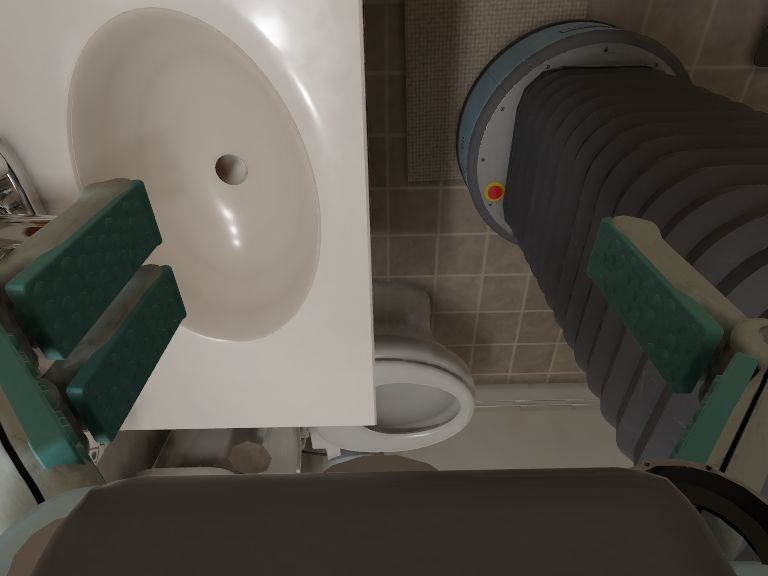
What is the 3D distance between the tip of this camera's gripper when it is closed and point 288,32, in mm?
366

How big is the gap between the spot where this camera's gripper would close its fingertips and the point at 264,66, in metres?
0.373

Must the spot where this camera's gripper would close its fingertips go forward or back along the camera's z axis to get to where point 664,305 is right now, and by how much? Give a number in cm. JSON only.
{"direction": "back", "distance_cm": 3.2}

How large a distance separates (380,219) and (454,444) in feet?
2.672

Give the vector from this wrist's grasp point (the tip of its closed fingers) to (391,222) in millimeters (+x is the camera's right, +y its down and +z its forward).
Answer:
(23, -186, 1266)

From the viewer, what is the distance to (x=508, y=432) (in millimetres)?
1641

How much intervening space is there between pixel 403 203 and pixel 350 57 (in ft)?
3.084

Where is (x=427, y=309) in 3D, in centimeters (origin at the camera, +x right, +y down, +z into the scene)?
(14.1, 6.9, 150.3)

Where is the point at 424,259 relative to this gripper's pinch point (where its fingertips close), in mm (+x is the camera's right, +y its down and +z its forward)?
(129, -79, 1343)

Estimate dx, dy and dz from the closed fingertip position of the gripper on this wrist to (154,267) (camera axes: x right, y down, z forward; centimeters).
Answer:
(-6.4, 0.5, -0.1)

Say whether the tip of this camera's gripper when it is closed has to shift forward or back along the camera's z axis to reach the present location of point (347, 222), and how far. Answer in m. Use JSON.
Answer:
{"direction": "forward", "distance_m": 0.393}

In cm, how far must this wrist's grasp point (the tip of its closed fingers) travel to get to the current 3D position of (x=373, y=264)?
135.4

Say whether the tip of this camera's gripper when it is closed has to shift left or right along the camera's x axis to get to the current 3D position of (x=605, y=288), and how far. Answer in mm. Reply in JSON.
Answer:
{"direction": "right", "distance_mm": 61}

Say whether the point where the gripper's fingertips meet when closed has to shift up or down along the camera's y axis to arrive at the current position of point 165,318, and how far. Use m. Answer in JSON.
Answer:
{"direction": "down", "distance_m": 0.020}

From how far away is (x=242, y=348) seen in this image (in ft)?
2.083

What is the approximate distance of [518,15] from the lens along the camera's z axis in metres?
1.084

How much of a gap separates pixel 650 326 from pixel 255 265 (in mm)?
618

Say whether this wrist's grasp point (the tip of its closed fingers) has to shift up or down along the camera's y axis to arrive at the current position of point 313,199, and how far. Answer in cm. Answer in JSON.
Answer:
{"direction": "up", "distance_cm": 9.5}

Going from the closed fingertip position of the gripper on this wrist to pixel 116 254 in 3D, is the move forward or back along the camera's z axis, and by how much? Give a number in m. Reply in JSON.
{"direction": "back", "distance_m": 0.025}

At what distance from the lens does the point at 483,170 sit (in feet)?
3.458
